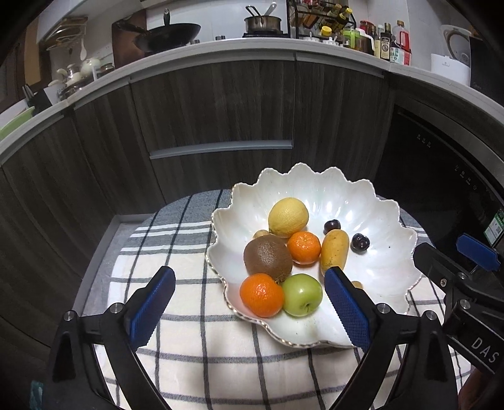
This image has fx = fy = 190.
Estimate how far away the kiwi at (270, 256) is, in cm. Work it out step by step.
Actual size ≈ 6.0 cm
Edges: (244, 249), (292, 263)
Size in the image = √((292 - 244)² + (263 - 249)²) = 50 px
Depth = focal length × actual size / size in the image = 190 × 6.0 / 50 = 22.8 cm
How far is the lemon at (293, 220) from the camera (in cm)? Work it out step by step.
Actual size ≈ 5.4 cm
Edges: (271, 209), (305, 226)
Size in the image = √((305 - 271)² + (226 - 209)²) = 38 px
Depth = focal length × actual size / size in the image = 190 × 5.4 / 38 = 27.0 cm
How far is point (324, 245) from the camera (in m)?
0.229
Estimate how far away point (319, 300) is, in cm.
18.9
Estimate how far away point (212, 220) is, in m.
0.239
